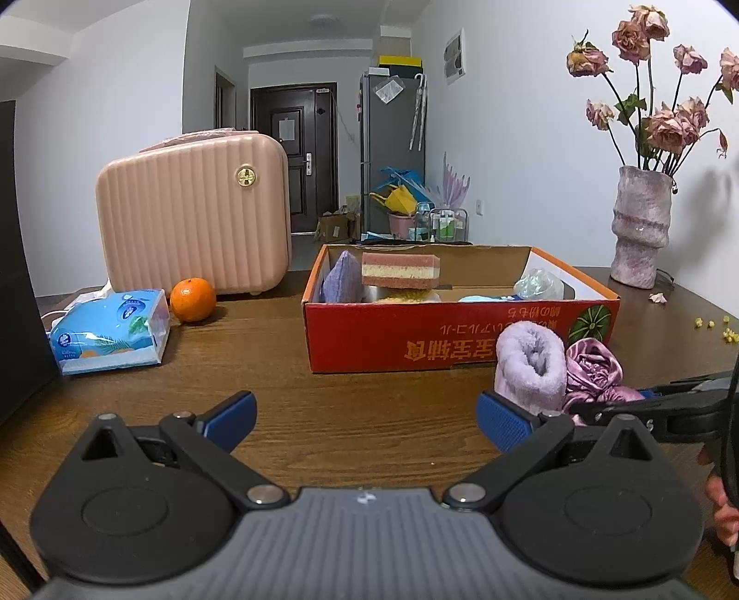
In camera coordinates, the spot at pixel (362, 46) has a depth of 344 centimetres.
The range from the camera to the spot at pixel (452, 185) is 222 centimetres.
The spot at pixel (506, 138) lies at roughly 142 centimetres from the camera.
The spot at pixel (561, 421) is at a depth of 9 centimetres.
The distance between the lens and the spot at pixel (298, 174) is 436 centimetres.
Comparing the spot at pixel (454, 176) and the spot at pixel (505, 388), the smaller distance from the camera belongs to the spot at pixel (505, 388).
